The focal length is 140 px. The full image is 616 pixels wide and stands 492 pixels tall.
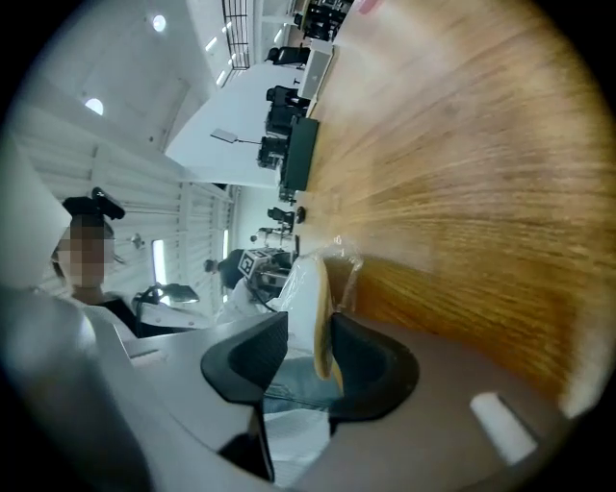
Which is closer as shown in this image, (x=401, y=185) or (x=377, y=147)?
(x=401, y=185)

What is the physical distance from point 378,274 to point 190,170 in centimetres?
320.0

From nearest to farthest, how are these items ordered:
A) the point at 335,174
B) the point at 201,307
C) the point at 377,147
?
the point at 377,147 < the point at 335,174 < the point at 201,307

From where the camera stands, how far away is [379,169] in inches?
4.68

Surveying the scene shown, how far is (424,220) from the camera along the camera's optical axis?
73mm

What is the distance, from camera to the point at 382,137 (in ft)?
0.37

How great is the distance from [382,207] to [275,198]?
534.7cm

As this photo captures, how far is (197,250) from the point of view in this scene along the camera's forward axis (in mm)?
3272

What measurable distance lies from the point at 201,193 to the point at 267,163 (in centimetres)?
207.7

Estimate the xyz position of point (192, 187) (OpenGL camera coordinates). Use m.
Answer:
(-2.477, 1.163, -2.496)

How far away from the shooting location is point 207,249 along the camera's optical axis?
381.0 centimetres

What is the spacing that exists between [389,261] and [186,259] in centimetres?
365.5

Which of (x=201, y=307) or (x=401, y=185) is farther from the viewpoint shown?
(x=201, y=307)

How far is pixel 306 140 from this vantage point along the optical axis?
0.42 meters

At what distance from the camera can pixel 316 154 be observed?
1.310ft

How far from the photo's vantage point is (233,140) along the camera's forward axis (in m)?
1.90

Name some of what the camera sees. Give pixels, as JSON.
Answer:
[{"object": "bagged slipper", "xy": [313, 294]}]

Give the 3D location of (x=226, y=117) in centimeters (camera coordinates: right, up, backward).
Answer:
(-180.8, 273.2, -232.7)
